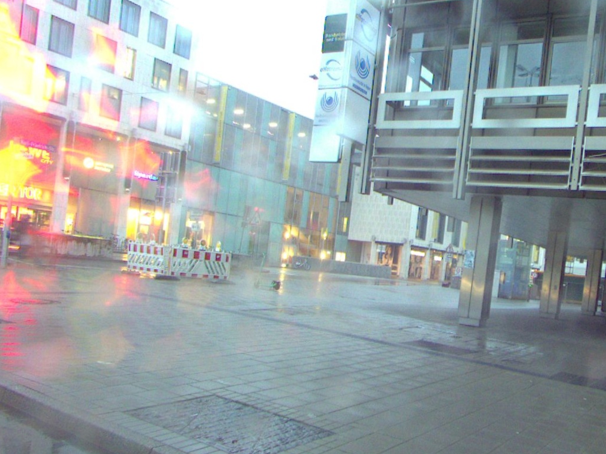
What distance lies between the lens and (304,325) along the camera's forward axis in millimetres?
11327

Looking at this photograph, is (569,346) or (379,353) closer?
(379,353)

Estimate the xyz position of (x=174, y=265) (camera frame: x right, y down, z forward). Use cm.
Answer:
(-414, 125, 2023)

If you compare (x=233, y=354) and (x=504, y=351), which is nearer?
(x=233, y=354)

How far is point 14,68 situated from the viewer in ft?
38.6

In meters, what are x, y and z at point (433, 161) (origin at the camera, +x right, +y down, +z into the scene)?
(3.24, -1.56, 14.20)

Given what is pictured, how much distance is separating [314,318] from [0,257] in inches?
487

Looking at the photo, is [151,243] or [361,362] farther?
[151,243]

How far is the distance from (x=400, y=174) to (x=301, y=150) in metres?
58.7

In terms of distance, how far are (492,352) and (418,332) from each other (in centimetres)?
229

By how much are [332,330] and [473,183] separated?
14.7ft

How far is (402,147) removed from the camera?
44.6 ft

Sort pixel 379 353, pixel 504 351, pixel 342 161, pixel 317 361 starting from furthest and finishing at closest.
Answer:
pixel 342 161 > pixel 504 351 > pixel 379 353 > pixel 317 361

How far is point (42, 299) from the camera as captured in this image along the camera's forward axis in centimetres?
1192

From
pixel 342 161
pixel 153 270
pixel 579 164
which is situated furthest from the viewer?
pixel 153 270

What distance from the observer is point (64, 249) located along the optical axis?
26.7 metres

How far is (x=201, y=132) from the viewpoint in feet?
203

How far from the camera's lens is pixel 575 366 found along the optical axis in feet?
30.0

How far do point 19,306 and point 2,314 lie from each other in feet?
3.44

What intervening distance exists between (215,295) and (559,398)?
15.6 m

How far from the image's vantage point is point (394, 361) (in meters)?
8.05

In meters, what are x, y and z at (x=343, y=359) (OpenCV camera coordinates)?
(0.57, 1.75, 7.89)

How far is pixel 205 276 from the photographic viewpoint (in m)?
20.8
